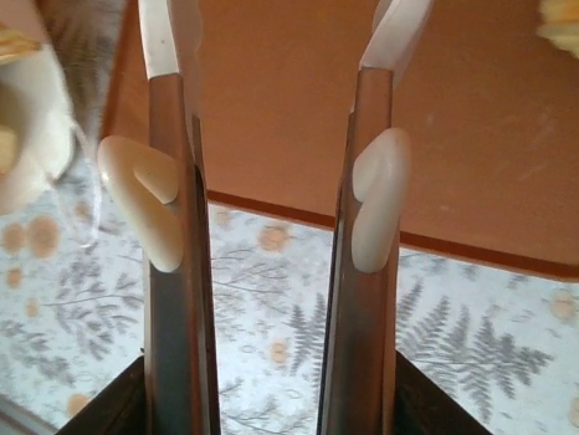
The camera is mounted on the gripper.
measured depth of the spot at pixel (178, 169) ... 89 mm
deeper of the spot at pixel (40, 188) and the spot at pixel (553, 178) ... the spot at pixel (40, 188)
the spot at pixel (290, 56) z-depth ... 344 mm
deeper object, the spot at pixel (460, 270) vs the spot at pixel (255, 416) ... the spot at pixel (255, 416)
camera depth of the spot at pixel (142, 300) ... 388 mm
